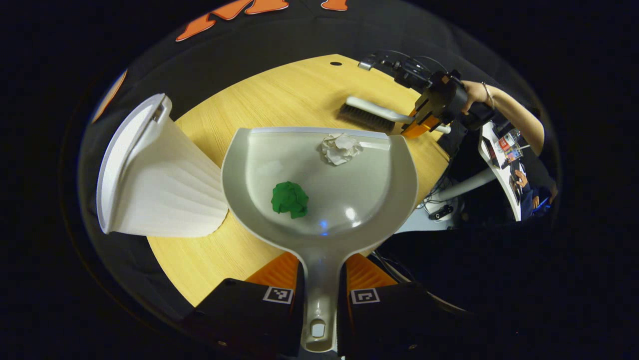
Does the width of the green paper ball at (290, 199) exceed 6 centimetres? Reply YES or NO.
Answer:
NO
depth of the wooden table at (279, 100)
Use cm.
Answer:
34.4 centimetres
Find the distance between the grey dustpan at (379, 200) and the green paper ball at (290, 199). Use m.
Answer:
0.091 metres
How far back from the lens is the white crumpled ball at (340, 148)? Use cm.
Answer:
16.3 centimetres
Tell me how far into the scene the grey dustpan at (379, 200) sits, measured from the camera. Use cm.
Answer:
15.6 centimetres
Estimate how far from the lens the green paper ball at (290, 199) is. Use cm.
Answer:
15.1 centimetres
